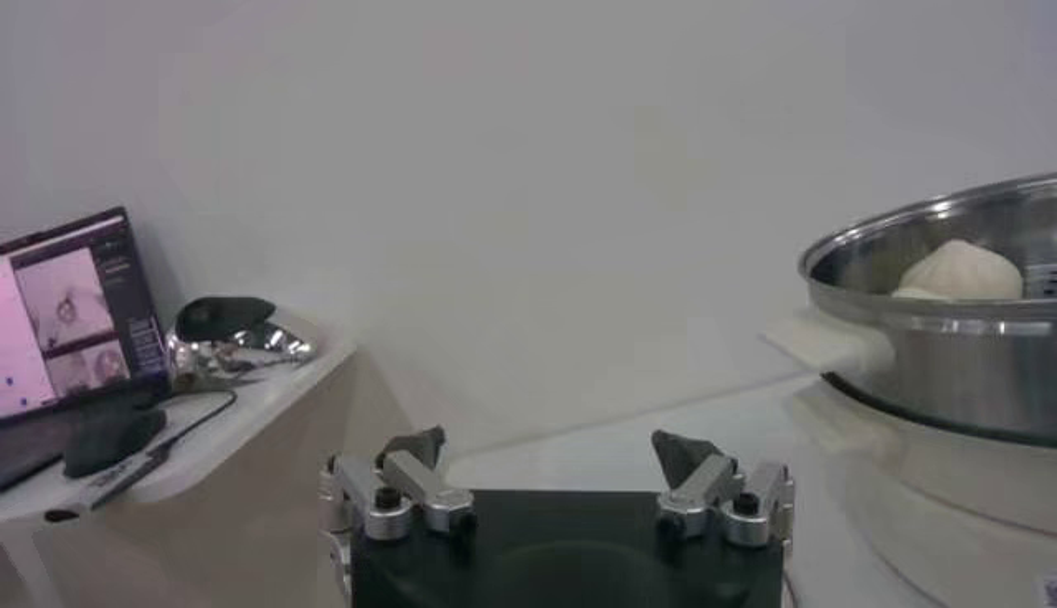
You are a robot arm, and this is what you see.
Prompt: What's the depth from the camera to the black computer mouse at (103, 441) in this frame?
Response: 49.0 cm

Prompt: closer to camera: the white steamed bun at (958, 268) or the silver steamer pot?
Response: The silver steamer pot

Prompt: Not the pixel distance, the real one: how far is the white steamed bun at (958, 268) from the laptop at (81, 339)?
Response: 100.2 cm

